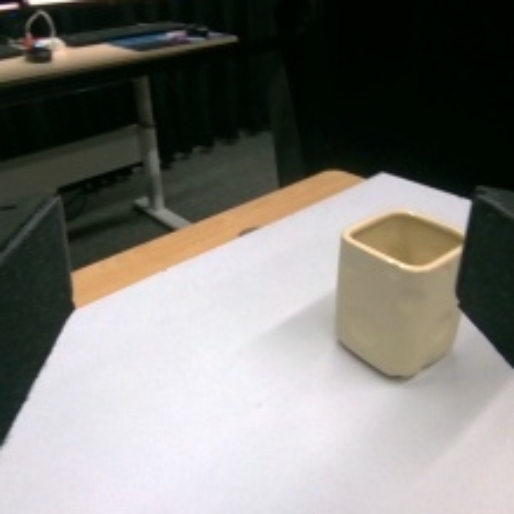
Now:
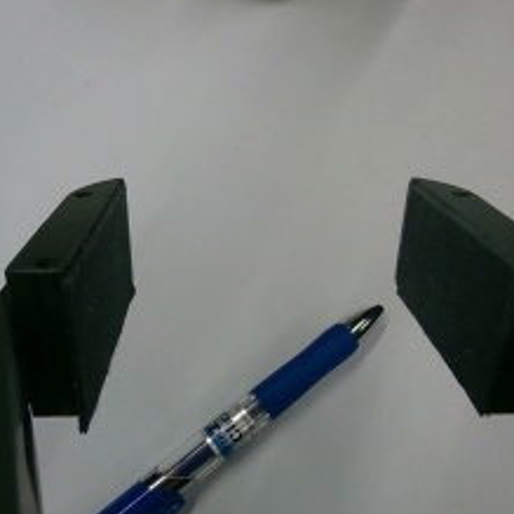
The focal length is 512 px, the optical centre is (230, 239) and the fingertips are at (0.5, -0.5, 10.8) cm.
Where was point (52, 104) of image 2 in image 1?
[233, 412]
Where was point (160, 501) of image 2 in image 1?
out of view
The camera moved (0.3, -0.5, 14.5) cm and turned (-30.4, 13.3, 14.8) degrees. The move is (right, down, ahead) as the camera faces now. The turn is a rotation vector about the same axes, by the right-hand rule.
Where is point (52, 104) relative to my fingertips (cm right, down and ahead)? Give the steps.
In image 1: (233, 412)
Lens distortion: small
Corrected for the turn = (233, 412) rotated by (30.4, -13.3, -14.8) degrees = (121, 145)
Parallax in x = 121 - 52 = 69 px
Pixels from centre = 121 - 230 = -109 px
Depth = (focal length * move right - pixels from centre * move ahead) / parallax = (512 * 0.3 - (-109) * 14.5) / 69 = (153.6 - (-1580.5)) / 69 = 1734.1 / 69 = 25.1 cm
Right of the camera = (x - centre x) * depth / focal length = (52 - 230) * 25.1 / 512 = -8.7 cm
Down from the camera = (y - centre y) * depth / focal length = (104 - 239) * 25.1 / 512 = -6.6 cm
From the fingertips = (right, down, depth) - fingertips = (-8.7, -6.6, 25.1) - (0.5, -0.5, 10.8) = (-9.2, -6.1, 14.3) cm
Would the fingertips close on that exact spot? no
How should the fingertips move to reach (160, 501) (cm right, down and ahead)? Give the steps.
In image 1: out of view, so can't triangulate
Estimated depth: about 15.2 cm
Right of the camera = (x - centre x) * depth / focal length = (160 - 230) * 15.2 / 512 = -2.1 cm
Down from the camera = (y - centre y) * depth / focal length = (501 - 239) * 15.2 / 512 = 7.8 cm
From the fingertips = (right, down, depth) - fingertips = (-2.1, 7.8, 15.2) - (0.5, -0.5, 10.8) = (-2.6, 8.3, 4.4) cm
Would the fingertips close on that exact spot? no
